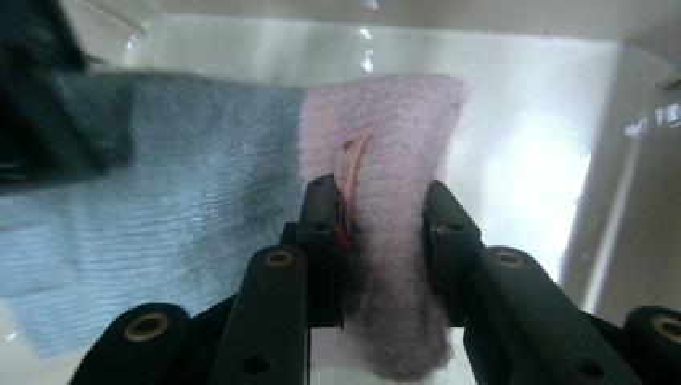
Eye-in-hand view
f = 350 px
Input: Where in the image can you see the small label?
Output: (349, 164)
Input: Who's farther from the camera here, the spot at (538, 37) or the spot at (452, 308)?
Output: spot at (538, 37)
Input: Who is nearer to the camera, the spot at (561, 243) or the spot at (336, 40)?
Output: spot at (561, 243)
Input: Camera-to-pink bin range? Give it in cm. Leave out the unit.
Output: can't see any pink bin
